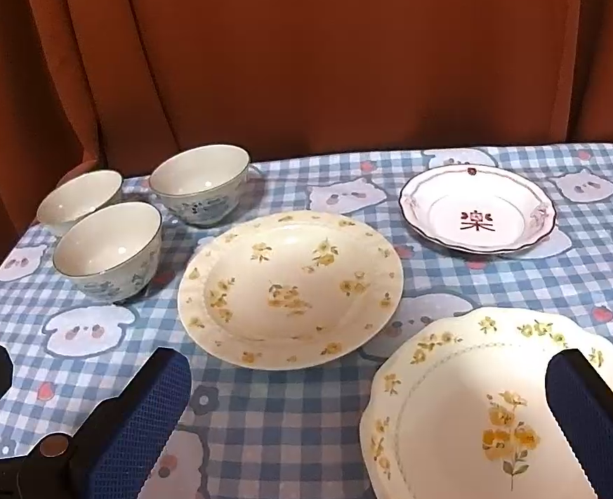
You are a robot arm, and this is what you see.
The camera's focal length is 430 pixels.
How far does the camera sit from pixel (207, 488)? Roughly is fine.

27 cm

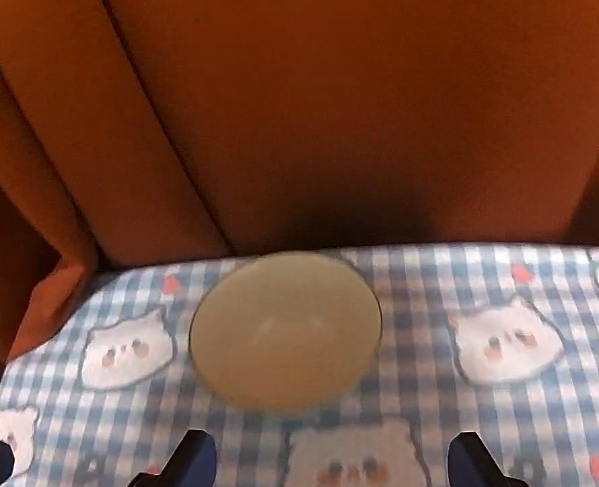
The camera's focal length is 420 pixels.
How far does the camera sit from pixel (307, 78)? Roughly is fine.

27 cm

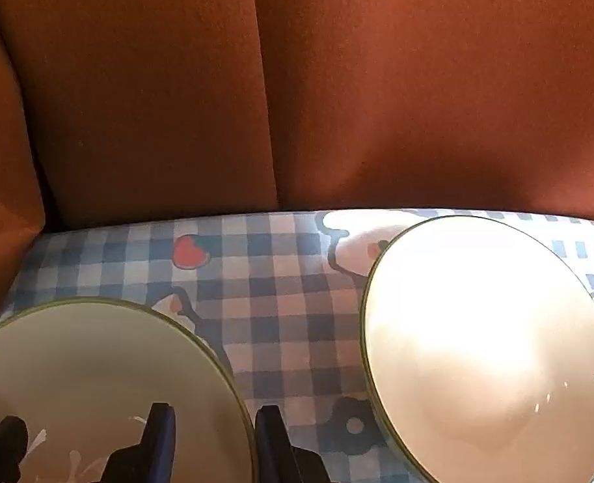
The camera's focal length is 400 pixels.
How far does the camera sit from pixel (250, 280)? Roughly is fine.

22 cm

